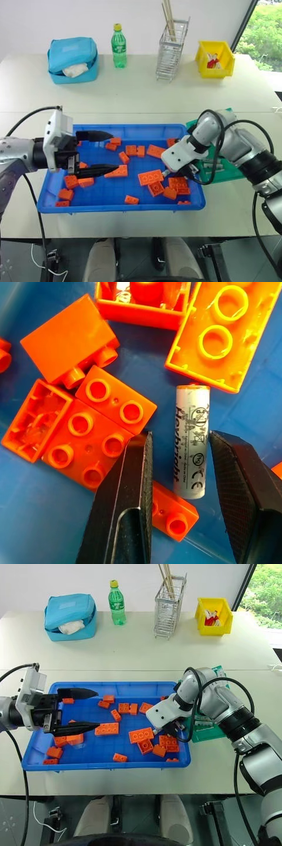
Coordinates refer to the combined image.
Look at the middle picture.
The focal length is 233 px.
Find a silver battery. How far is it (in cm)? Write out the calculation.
Position in the image: (191, 441)
Edge pixels: (189, 499), (193, 384)
Span in pixels = sqrt((193 - 189)^2 + (499 - 384)^2) = 115 px
True span ≈ 5.0 cm
Distance = focal length * true span / span in pixels = 233 * 5.0 / 115 = 10.1 cm
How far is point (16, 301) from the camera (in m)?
0.096
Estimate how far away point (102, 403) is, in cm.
9.5
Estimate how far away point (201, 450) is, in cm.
9.9
